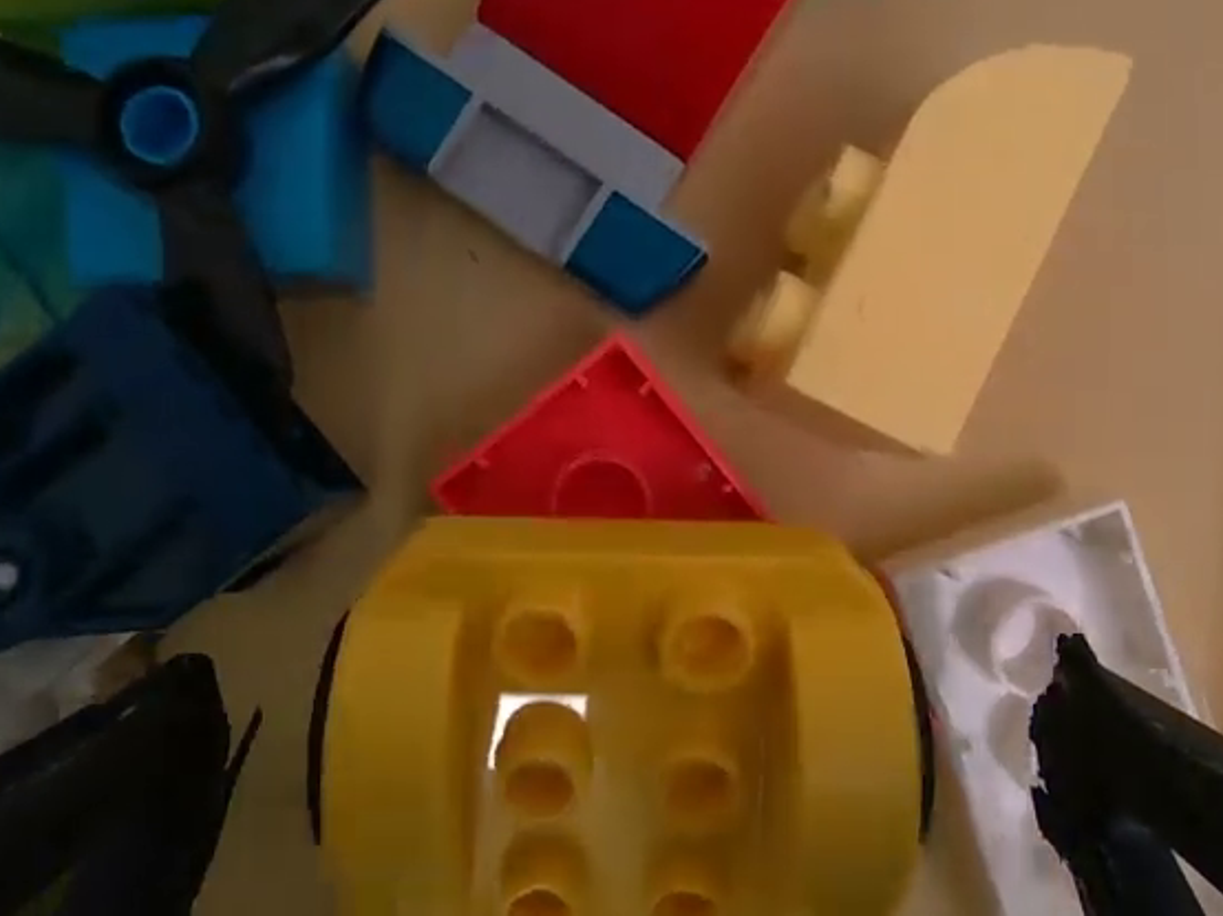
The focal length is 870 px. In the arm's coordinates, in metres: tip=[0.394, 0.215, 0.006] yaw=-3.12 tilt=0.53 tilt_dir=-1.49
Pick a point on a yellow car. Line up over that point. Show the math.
Yellow car: at (614, 597)
Spot straight below the gripper: (626, 707)
Error right in the picture ≈ -0.001 m
Error up in the picture ≈ 0.013 m
Picture right, in the arm's axes = (cos(yaw), sin(yaw)) = (cos(-3.12), sin(-3.12)) = (-1.000, -0.022)
Picture up, in the arm's axes = (-sin(yaw), cos(yaw)) = (0.022, -1.000)
Move = error right × picture right + error up × picture up = -0.001 × (-1.000, -0.022) + 0.013 × (0.022, -1.000) = (0.001, -0.013) m
Target = tip + move = (0.394, 0.215) + (0.001, -0.013) = (0.395, 0.202) m
Distance to move = √(0.001² + (-0.013)²) = 0.013 m
Lined up before the move (within 0.02 m)? 0.013 < 0.02, so yes
